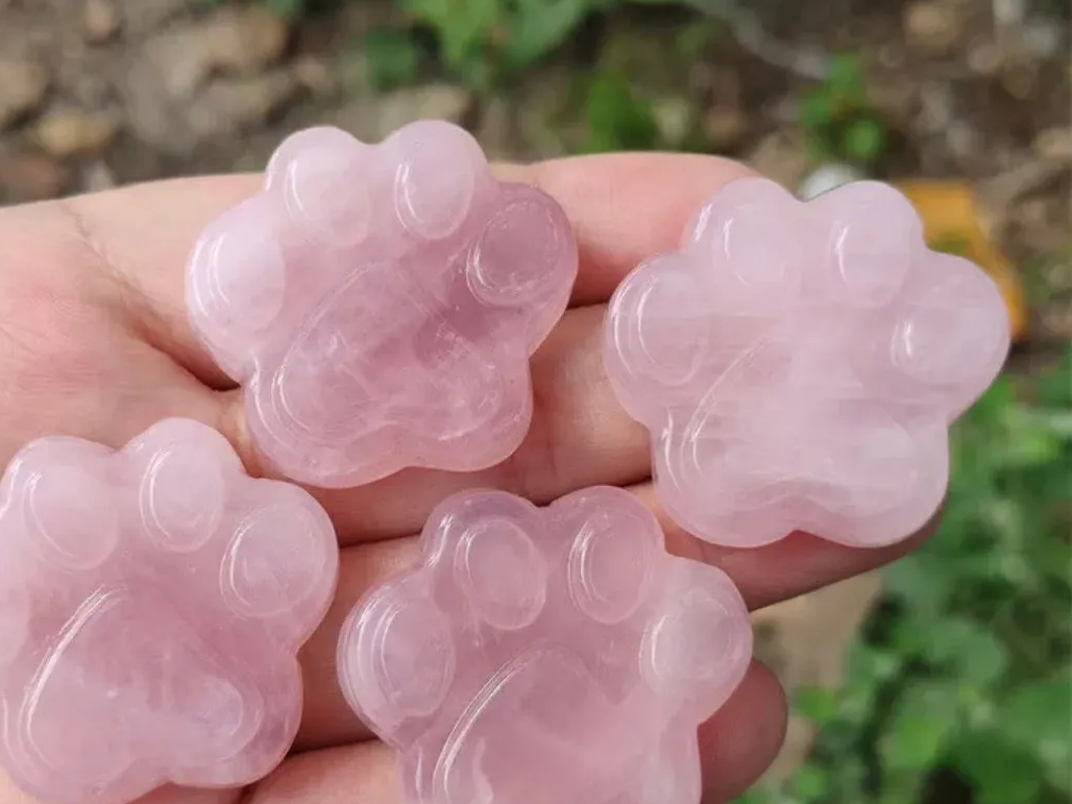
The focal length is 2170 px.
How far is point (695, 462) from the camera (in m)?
0.234
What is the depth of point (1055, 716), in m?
0.260
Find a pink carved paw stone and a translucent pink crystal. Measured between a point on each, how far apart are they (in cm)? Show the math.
Pink carved paw stone: pixel (132, 613), depth ≈ 23.0 cm
Translucent pink crystal: pixel (546, 677), depth ≈ 23.0 cm
Difference in the image plane ≈ 4.4 cm
Depth difference = 23.0 - 23.0 = 0.0 cm
Distance = √(difference in the image plane² + depth difference²) = √(4.4² + 0.0²) = 4.4 cm
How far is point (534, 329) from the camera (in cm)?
23.9
